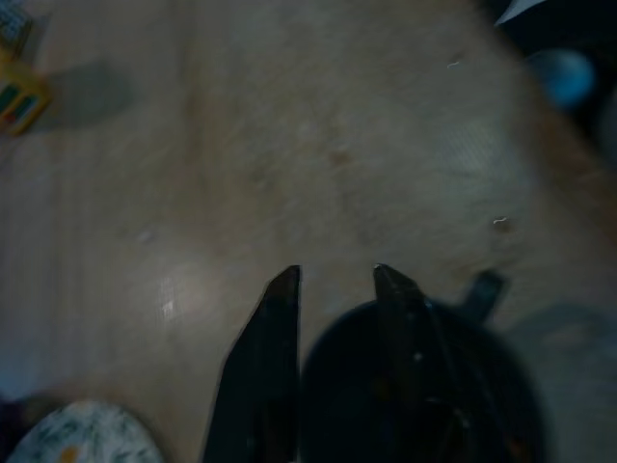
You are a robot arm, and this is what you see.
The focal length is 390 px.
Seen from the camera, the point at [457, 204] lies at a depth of 24.2 cm.
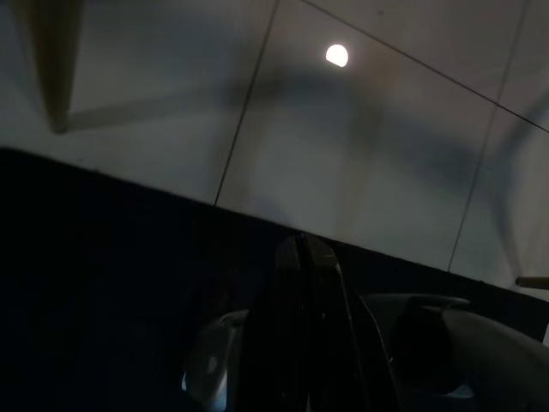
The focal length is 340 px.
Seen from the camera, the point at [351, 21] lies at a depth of 64.4 cm.
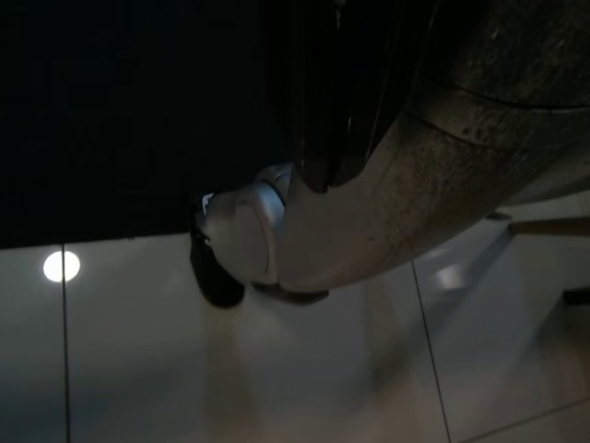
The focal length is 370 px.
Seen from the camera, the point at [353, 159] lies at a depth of 8.4 cm.
